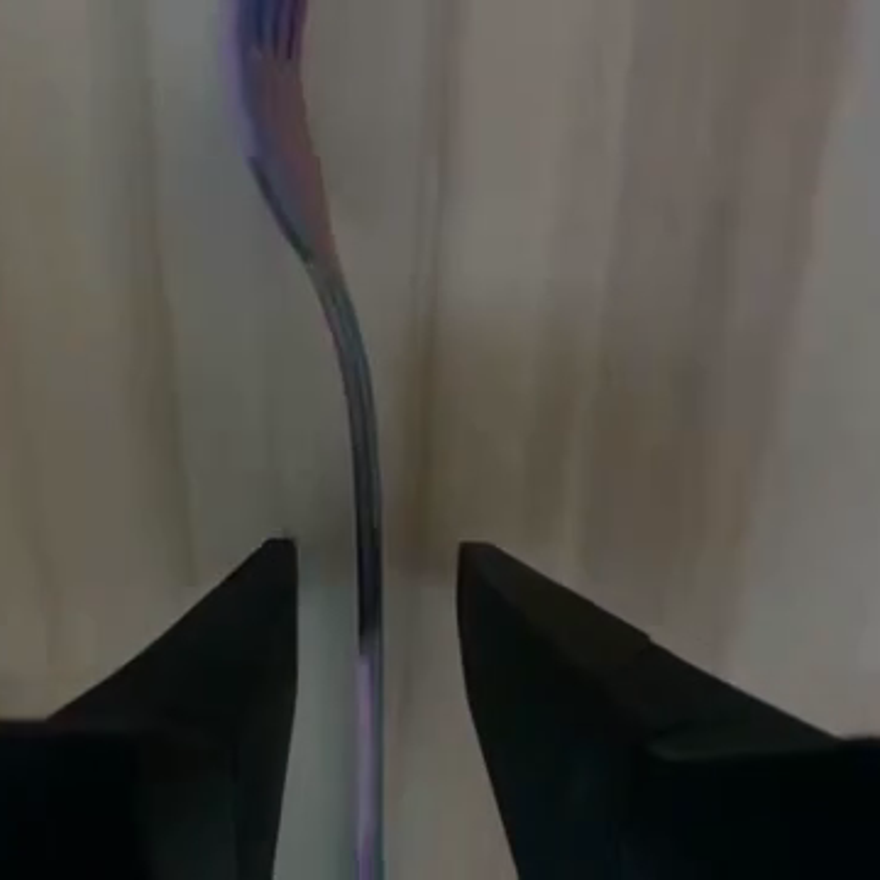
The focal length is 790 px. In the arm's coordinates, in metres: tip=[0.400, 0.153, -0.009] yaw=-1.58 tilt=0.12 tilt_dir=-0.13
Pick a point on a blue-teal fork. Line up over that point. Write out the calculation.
Blue-teal fork: at (297, 167)
Where the gripper would land: (395, 574)
Offset right in the picture ≈ -0.014 m
Offset up in the picture ≈ 0.055 m
Picture right, in the arm's axes = (cos(yaw), sin(yaw)) = (cos(-1.58), sin(-1.58)) = (-0.009, -1.000)
Picture up, in the arm's axes = (-sin(yaw), cos(yaw)) = (1.000, -0.009)
Move = offset right × picture right + offset up × picture up = -0.014 × (-0.009, -1.000) + 0.055 × (1.000, -0.009) = (0.055, 0.014) m
Goal = tip + move = (0.400, 0.153) + (0.055, 0.014) = (0.455, 0.167) m
Length of the move = √(0.055² + 0.014²) = 0.057 m
Lined up before the move (within 0.02 m)? 0.057 ≥ 0.02, so no
